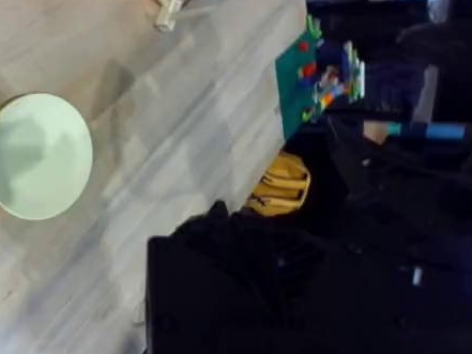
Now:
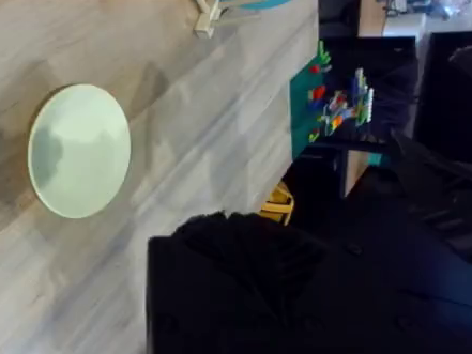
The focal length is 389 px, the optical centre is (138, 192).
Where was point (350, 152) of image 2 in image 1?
[365, 122]
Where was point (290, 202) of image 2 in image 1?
[306, 178]
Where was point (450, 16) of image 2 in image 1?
out of view
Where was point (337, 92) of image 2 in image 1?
[329, 67]
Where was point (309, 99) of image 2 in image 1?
[299, 77]
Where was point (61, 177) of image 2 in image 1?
[21, 182]
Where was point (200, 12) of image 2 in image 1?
[160, 5]
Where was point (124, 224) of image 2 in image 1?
[95, 219]
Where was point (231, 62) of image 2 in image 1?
[203, 50]
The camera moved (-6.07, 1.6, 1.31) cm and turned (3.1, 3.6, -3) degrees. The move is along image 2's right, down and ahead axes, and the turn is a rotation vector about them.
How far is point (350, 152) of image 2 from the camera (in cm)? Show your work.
Same point in image 1: (365, 122)
Lens distortion: small
Corrected for the turn = (365, 122) rotated by (-3.1, -3.6, 3) degrees = (335, 156)
Parallax in x = 335 - 350 = -15 px
Pixels from centre = 335 - 138 = 197 px
Depth = (focal length · move right - pixels from centre · move ahead) / parallax = (389 · (-6.07) - 197 · 1.31) / (-15) = (-2361.23 - 258.07) / (-15) = -2619.3 / (-15) = 174.6 cm
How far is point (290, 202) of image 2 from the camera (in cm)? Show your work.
Same point in image 1: (306, 178)
Lens distortion: small
Corrected for the turn = (306, 178) rotated by (-3.1, -3.6, 3) degrees = (278, 207)
Parallax in x = 278 - 290 = -12 px
Pixels from centre = 278 - 138 = 140 px
Depth = (focal length · move right - pixels from centre · move ahead) / parallax = (389 · (-6.07) - 140 · 1.31) / (-12) = (-2361.23 - 183.4) / (-12) = -2544.63 / (-12) = 212.1 cm
